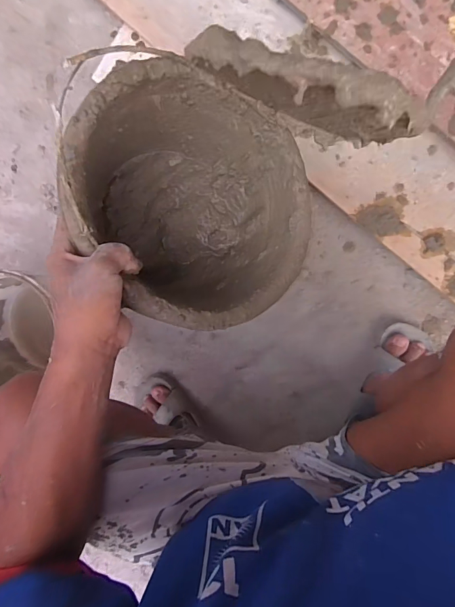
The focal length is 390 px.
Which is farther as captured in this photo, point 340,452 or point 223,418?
point 223,418

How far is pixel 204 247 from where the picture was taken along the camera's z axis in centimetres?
50.3

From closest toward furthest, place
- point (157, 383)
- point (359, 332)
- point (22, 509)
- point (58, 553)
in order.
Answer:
point (22, 509) → point (58, 553) → point (359, 332) → point (157, 383)

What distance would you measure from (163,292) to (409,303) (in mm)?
396

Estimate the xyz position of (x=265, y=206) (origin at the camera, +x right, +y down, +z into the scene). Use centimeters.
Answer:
(4.5, -11.4, 46.3)

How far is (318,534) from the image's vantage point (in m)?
0.28

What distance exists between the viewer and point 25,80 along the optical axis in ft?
2.11

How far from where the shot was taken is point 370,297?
0.62m

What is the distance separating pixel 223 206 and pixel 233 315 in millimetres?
170

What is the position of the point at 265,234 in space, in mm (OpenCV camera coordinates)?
(45, -82, 467)

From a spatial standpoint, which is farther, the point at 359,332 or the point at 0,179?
the point at 0,179

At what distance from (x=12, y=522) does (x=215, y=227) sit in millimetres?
359

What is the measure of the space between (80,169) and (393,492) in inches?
13.78

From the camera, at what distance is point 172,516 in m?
0.41

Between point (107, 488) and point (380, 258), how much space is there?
0.49m

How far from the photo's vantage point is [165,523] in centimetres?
40.6

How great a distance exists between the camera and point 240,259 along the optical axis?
0.48 metres

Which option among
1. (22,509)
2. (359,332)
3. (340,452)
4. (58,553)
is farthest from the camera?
(359,332)

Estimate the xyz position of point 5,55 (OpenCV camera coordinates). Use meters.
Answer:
(-0.359, -0.401, 0.634)

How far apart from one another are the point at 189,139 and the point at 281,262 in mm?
180

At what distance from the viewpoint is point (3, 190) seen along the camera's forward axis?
72.9cm

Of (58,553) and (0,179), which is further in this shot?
(0,179)

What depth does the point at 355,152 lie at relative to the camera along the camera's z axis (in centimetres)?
53.5
